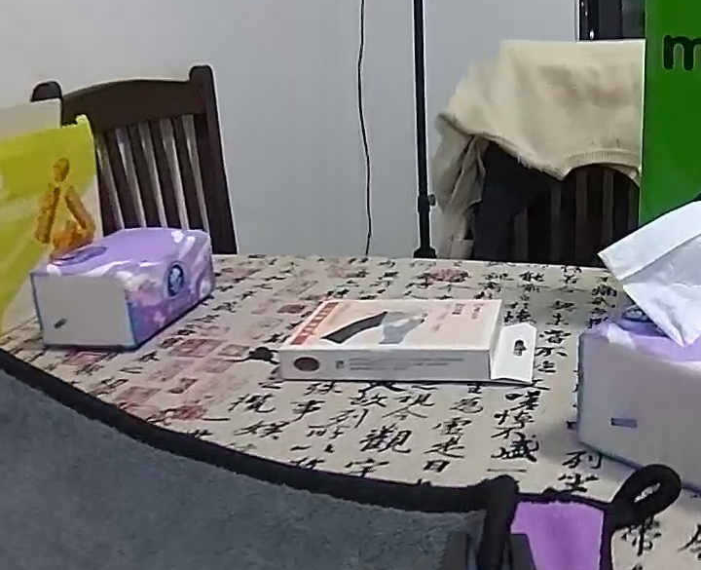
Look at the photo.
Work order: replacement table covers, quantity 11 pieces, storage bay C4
Depth estimate for the flat white box at <395, 340>, please. I need it in meters. Answer: 0.436 m
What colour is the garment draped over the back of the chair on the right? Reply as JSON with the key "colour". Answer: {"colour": "cream"}
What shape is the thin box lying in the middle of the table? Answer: Flat and rectangular
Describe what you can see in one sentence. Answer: A table covered with a cloth printed with Chinese calligraphy holds two purple and white tissue packs, a flat box and a grey cloth with black edging, with dark wooden chairs behind it.
Can you tell how far the spot at pixel <269, 208> is from the camera (meters)? Answer: 1.542 m
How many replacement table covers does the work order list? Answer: The work order lists 11 pieces.
